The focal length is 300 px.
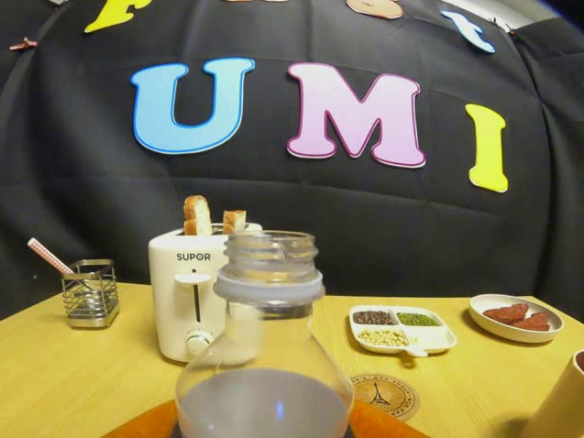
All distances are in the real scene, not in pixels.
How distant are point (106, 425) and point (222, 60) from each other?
0.837 m

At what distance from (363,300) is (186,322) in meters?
0.379

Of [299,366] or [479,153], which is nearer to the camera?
[299,366]

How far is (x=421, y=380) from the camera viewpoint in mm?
262

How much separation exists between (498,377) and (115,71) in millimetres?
1068

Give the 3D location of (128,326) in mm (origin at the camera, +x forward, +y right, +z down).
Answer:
(375, -246, 177)

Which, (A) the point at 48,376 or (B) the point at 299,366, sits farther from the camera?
(A) the point at 48,376

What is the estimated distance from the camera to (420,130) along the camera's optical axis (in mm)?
694

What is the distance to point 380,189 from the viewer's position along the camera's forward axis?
0.678 metres

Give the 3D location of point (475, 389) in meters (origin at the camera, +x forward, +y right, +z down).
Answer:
(0.230, 0.209, 0.196)

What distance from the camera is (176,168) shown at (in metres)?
0.638

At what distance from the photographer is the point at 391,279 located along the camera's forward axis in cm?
68.3

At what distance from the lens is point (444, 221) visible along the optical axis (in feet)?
2.289

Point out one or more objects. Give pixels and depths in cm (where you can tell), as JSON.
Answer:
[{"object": "bottle", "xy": [264, 388], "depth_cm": 7.2}, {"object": "small dish", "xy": [515, 317], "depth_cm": 39.7}, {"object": "toaster", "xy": [188, 301], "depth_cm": 27.2}, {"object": "striped straw", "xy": [50, 257], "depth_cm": 30.7}, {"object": "wire holder", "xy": [92, 294]}, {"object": "round coaster", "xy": [384, 396], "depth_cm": 22.8}]

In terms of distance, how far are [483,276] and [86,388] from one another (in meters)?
0.921

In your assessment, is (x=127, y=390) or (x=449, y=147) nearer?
(x=127, y=390)

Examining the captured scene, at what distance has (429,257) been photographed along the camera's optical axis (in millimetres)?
694

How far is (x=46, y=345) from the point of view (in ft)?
0.903
